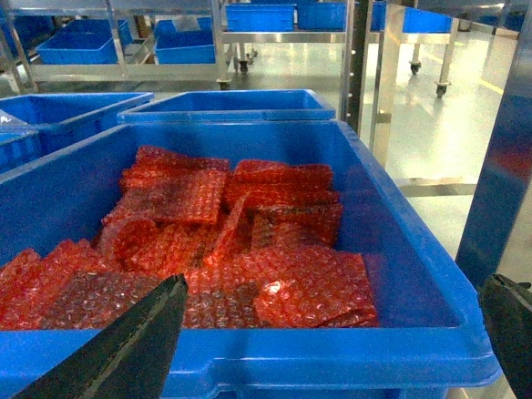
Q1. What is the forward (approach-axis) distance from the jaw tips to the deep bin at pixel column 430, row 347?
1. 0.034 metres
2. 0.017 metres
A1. 2

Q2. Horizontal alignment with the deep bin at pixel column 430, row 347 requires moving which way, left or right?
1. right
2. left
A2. 1

